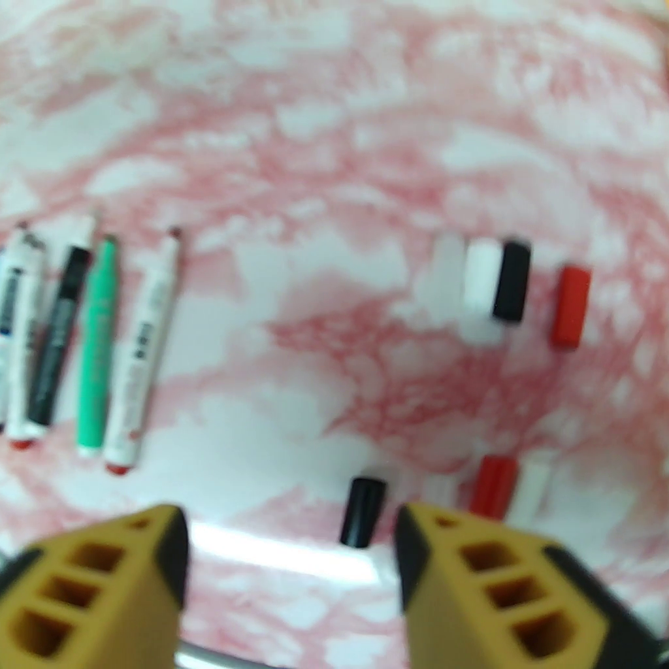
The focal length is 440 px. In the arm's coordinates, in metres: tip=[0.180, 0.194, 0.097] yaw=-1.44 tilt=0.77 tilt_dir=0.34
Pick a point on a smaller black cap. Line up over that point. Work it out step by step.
Smaller black cap: at (366, 496)
Going straight down, the gripper lands at: (344, 483)
Error right in the picture ≈ 0.010 m
Error up in the picture ≈ -0.005 m
Picture right, in the arm's axes = (cos(yaw), sin(yaw)) = (cos(-1.44), sin(-1.44)) = (0.130, -0.991)
Picture up, in the arm's axes = (-sin(yaw), cos(yaw)) = (0.991, 0.130)
Move = error right × picture right + error up × picture up = 0.010 × (0.130, -0.991) + (-0.005) × (0.991, 0.130) = (-0.004, -0.011) m
New position = tip + move = (0.180, 0.194) + (-0.004, -0.011) = (0.176, 0.183) m
Length of the move = √((-0.004)² + (-0.011)²) = 0.012 m
Lined up before the move (within 0.02 m)? 0.012 < 0.02, so yes
